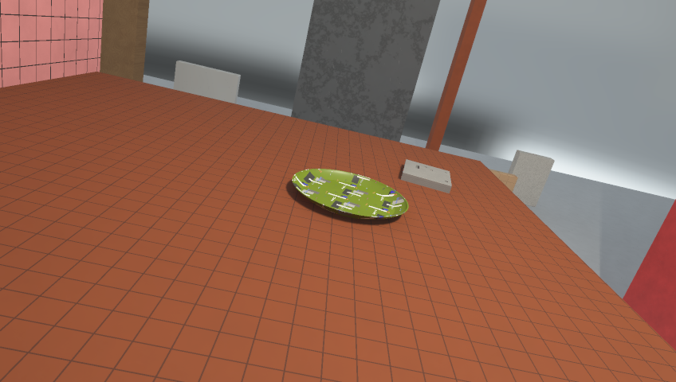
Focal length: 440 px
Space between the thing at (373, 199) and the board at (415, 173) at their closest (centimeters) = 9.4 centimeters
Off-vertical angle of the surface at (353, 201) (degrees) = 90°
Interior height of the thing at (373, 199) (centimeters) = 1.0 centimeters
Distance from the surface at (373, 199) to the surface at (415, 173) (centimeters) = 16.1 centimeters
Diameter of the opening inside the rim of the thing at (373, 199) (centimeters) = 15.3 centimeters
